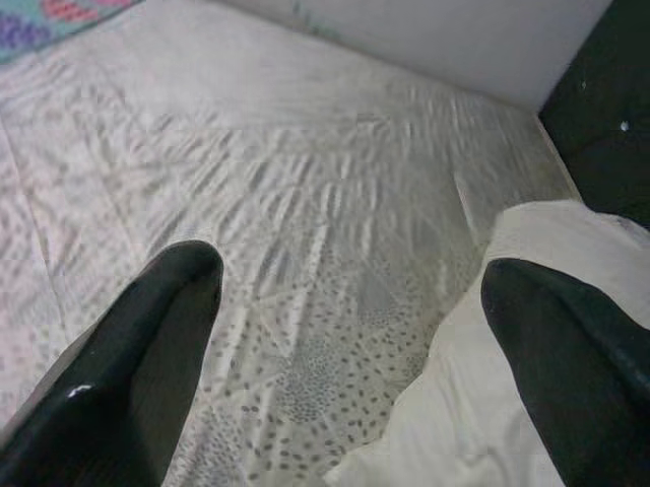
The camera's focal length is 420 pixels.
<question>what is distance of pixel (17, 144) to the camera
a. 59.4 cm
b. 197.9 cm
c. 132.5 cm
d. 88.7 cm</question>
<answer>a</answer>
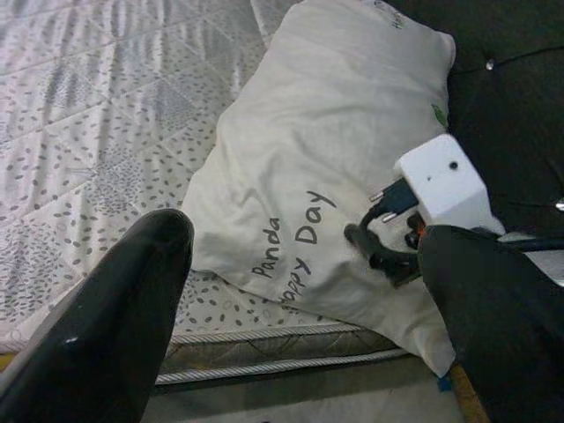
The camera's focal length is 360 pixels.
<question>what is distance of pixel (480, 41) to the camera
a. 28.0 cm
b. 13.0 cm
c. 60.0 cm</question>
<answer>c</answer>
